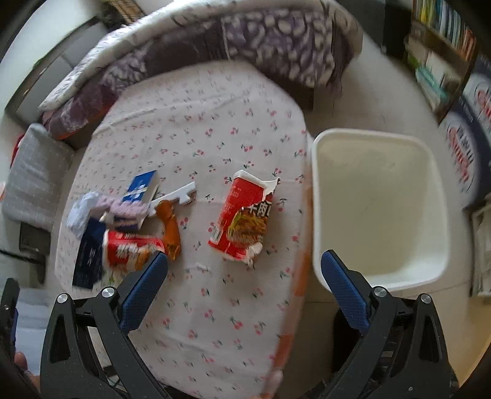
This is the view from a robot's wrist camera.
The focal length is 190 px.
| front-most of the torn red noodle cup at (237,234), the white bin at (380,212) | the torn red noodle cup |
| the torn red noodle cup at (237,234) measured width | 2.0 inches |
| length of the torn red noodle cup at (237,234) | 3.7 inches |
